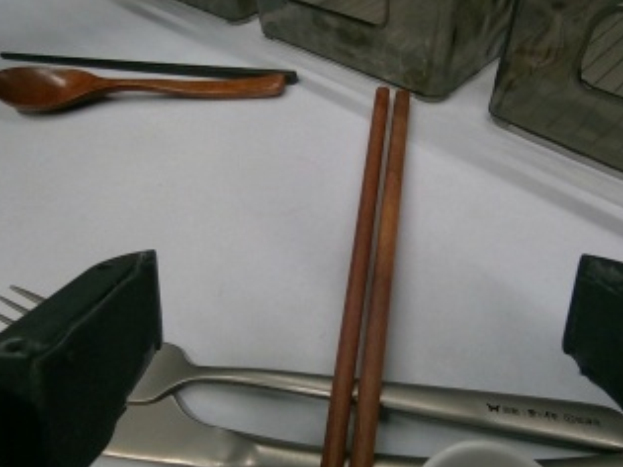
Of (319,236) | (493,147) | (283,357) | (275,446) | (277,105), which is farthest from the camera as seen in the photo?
(277,105)

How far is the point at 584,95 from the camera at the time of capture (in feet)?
0.549

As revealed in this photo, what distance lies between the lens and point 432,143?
0.669ft

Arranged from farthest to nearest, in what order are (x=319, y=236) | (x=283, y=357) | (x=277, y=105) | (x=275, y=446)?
(x=277, y=105)
(x=319, y=236)
(x=283, y=357)
(x=275, y=446)

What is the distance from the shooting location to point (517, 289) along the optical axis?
0.148 meters

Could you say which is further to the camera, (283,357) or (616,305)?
(283,357)

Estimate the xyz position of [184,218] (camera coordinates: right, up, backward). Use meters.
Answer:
(-0.056, 0.007, -0.190)

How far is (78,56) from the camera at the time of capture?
31.6cm

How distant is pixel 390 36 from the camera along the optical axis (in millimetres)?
217

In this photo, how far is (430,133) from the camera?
0.209 m

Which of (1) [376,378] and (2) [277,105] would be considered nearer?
(1) [376,378]

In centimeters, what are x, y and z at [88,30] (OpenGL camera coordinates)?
(-17.9, 16.3, -34.6)

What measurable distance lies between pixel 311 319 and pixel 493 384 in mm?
61

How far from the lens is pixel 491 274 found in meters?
0.154

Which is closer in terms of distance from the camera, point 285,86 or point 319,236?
point 319,236

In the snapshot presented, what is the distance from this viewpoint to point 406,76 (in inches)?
8.86

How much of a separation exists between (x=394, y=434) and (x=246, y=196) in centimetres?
11.6

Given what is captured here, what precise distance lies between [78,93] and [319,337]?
215mm

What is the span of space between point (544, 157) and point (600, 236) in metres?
0.047

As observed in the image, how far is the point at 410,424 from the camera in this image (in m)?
0.124

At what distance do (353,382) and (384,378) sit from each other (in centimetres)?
1.2

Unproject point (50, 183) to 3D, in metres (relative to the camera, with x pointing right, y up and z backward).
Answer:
(-0.133, 0.026, -0.219)

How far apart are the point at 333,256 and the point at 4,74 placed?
0.791 ft
